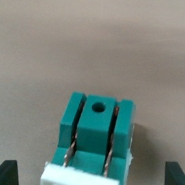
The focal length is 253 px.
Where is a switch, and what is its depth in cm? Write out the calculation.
Pixel: (91, 149)
Endpoints: (49, 162), (127, 174)
Size in pixels = √((127 - 49)² + (174 - 162)²) = 79 px
True size ≈ 4.5 cm
Distance from the camera = focal length × true size / size in pixels = 253 × 4.5 / 79 = 14.4 cm
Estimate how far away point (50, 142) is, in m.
0.191
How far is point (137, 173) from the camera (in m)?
0.173
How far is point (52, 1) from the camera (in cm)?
37.2
